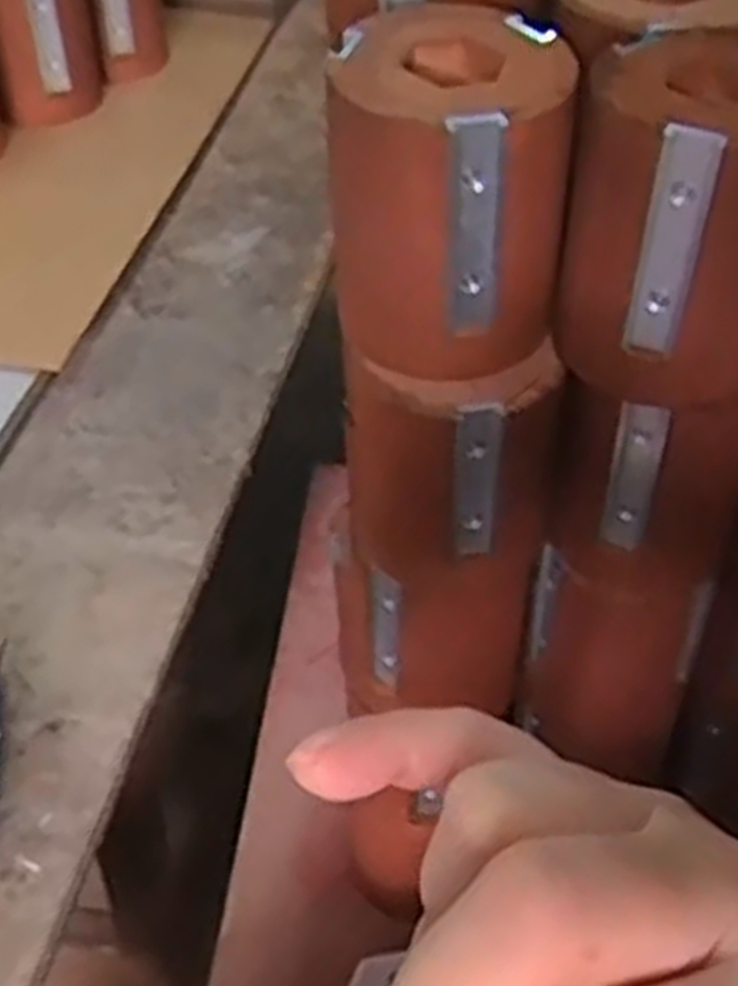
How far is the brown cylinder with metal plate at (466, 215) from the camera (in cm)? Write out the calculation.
Endpoints: (452, 4), (452, 381)
Real size ≈ 12.9 cm
Apparent size = 381 − 4 = 377 px
Focal length ≈ 1210 px
Distance = focal length × real size / apparent size = 1210 × 12.9 / 377 = 41.4 cm
